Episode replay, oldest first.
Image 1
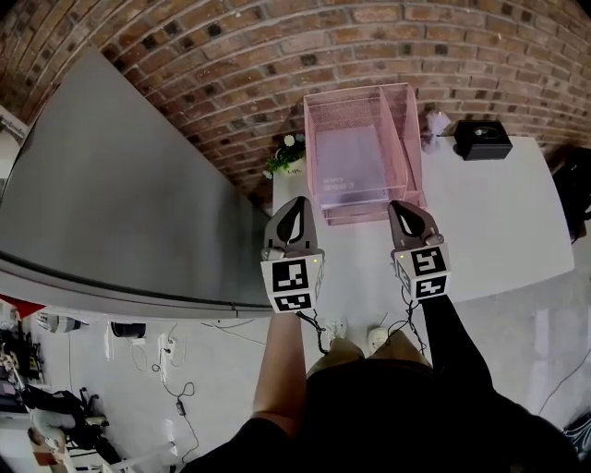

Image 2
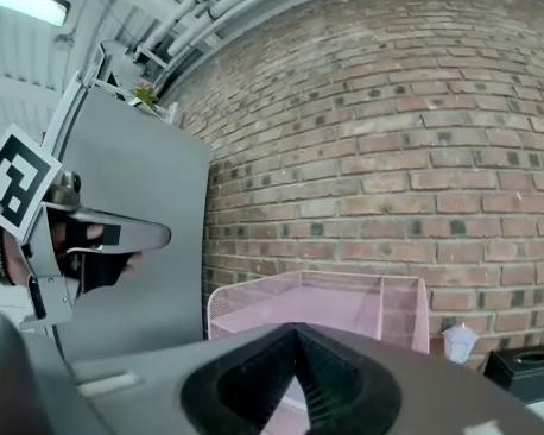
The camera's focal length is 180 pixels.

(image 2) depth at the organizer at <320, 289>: 18.2 inches
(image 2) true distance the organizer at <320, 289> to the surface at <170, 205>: 21.6 inches
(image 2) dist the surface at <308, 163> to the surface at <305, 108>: 8.6 inches
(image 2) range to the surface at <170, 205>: 22.9 inches
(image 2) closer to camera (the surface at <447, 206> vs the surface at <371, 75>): the surface at <447, 206>
